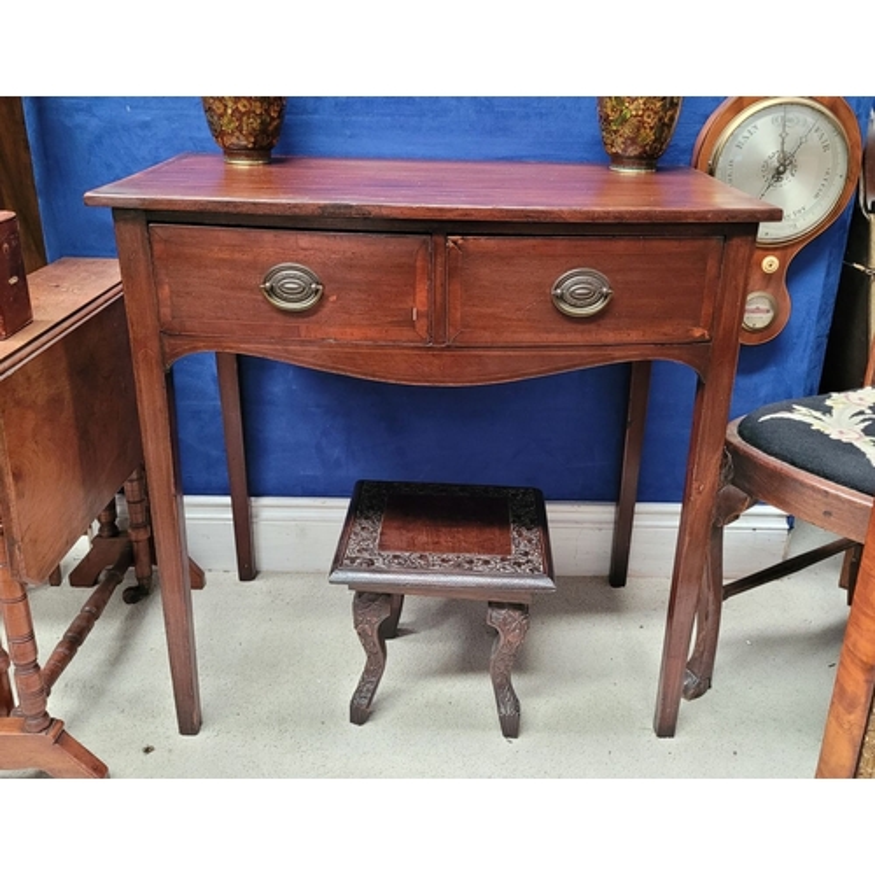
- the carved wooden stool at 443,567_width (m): 0.32
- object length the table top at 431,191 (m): 0.89
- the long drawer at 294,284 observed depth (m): 1.68
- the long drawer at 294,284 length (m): 0.35
